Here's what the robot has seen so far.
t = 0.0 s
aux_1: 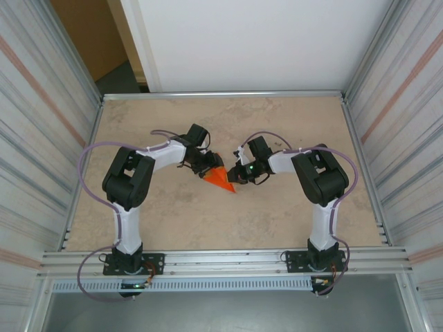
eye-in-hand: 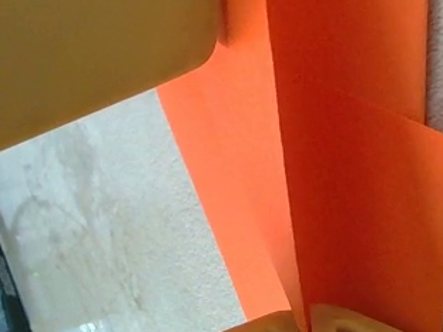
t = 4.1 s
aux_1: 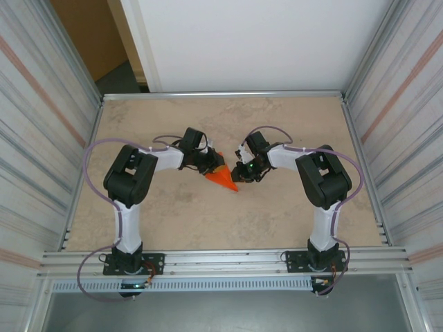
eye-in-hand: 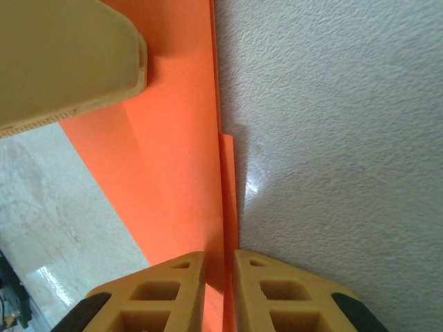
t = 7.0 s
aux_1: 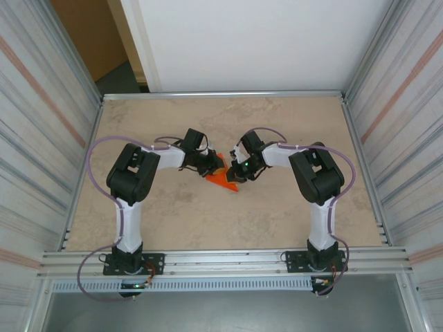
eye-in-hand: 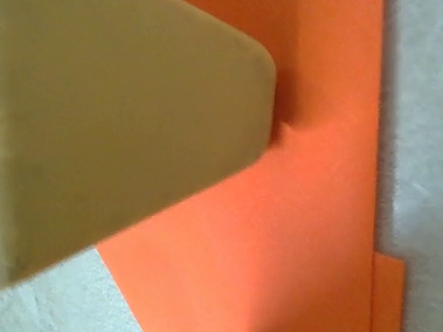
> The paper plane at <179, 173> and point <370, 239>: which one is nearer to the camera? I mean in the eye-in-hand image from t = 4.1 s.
Point <370, 239>.
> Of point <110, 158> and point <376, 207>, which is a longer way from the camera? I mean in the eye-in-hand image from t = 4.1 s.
Point <110, 158>.
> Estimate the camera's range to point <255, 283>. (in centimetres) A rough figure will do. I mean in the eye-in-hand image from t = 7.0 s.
8 cm.
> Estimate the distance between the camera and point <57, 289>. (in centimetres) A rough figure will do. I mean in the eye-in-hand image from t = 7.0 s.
17 cm.
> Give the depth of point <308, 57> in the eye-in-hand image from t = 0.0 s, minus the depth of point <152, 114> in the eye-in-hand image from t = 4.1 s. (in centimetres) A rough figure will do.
-2 cm.
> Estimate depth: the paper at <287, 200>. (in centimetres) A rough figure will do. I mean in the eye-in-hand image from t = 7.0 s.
7 cm.
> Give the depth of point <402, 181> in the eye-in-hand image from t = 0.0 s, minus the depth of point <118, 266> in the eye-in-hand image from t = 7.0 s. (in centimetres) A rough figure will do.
-5 cm.
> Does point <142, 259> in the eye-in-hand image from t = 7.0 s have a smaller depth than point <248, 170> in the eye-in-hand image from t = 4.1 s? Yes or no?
No.
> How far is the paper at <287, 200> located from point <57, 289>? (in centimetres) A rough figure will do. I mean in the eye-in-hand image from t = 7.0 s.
12 cm.
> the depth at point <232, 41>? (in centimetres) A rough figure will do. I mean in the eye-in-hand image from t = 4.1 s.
7 cm.
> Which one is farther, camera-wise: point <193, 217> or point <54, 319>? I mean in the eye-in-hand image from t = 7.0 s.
Point <54, 319>.
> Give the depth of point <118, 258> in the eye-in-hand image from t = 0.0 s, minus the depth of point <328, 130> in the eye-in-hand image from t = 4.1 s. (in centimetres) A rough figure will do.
14 cm.
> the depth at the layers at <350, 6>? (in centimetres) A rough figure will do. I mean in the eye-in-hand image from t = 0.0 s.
7 cm.
